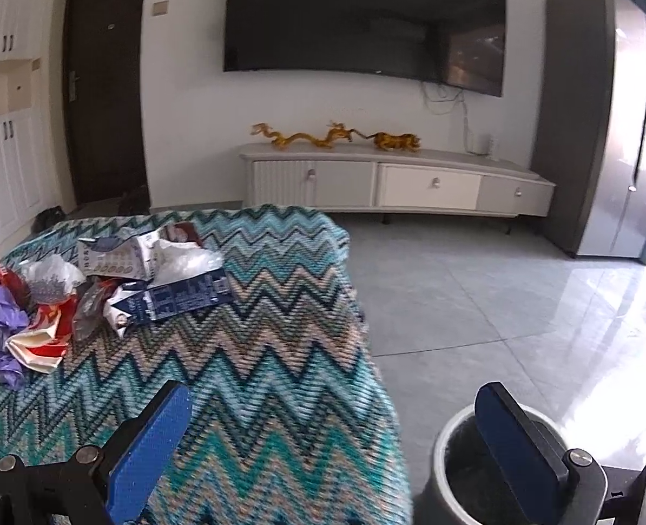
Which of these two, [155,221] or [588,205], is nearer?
[155,221]

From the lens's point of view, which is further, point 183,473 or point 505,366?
point 505,366

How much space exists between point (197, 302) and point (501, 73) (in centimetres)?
208.1

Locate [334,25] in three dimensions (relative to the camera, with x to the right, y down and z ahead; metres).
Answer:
(0.045, -1.206, 1.385)

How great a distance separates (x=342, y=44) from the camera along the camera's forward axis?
144.5 cm

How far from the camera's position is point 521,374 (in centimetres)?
83.5

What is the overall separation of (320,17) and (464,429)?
1.774 meters

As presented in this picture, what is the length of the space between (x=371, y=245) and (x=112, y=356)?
1366mm

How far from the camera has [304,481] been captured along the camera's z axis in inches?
6.86

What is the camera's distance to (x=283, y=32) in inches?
54.02

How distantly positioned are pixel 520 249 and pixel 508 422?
6.112 ft

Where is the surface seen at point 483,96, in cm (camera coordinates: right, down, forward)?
(95.7, -103.0, 167.7)

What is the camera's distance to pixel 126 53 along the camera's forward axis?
1772 mm

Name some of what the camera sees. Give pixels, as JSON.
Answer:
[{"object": "grey trash bin", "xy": [462, 510]}]

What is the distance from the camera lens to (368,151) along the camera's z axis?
156.9cm

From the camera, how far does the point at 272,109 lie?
1596 millimetres

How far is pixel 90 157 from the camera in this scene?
2.097 meters

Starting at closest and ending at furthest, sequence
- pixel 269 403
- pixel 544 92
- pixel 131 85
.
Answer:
1. pixel 269 403
2. pixel 544 92
3. pixel 131 85
